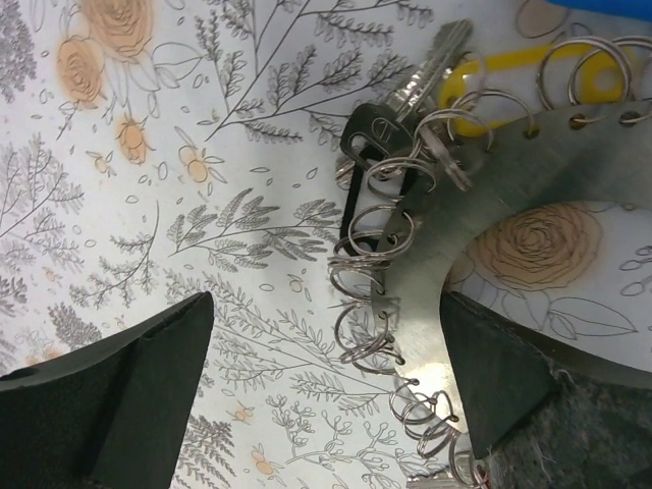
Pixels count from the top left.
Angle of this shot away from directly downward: 35°
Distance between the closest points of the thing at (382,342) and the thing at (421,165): 5.0 centimeters
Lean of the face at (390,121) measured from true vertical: 74°
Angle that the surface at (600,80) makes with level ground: 6°
